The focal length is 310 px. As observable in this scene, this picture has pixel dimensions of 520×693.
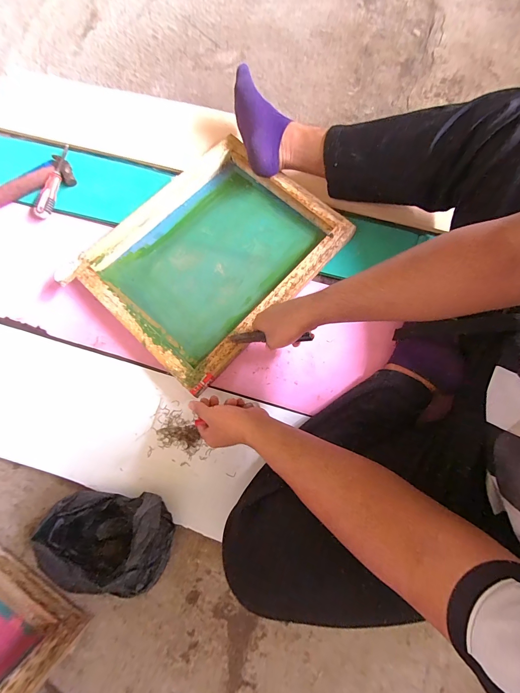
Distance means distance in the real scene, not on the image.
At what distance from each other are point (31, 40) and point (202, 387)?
1030 millimetres

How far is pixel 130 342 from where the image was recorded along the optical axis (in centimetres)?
60.8

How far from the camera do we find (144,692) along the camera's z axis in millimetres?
486

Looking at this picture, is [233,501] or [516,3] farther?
[516,3]

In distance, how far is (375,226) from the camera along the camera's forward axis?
0.660 meters

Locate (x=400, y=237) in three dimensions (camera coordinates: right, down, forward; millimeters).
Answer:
(302, -233, 656)

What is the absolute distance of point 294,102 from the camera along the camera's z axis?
2.545 feet

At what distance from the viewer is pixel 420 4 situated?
2.662 ft

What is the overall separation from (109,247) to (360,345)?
0.541 metres

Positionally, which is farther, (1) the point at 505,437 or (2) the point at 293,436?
(2) the point at 293,436

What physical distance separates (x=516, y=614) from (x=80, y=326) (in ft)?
2.326

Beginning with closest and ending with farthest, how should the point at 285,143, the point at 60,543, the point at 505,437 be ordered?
the point at 505,437 → the point at 60,543 → the point at 285,143

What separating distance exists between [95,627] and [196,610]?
6.53 inches

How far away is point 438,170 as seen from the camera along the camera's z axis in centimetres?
54.2

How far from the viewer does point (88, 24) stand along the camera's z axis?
0.817 m

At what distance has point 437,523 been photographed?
296 mm

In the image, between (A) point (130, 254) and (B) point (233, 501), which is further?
(A) point (130, 254)

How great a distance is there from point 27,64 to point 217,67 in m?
0.488

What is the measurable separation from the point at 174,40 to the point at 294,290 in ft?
2.582

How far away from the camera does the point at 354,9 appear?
0.815m

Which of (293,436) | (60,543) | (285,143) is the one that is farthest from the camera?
(285,143)

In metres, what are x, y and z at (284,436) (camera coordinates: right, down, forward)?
(0.033, 0.124, 0.418)

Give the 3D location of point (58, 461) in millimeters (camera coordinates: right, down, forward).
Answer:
(-364, 207, 552)
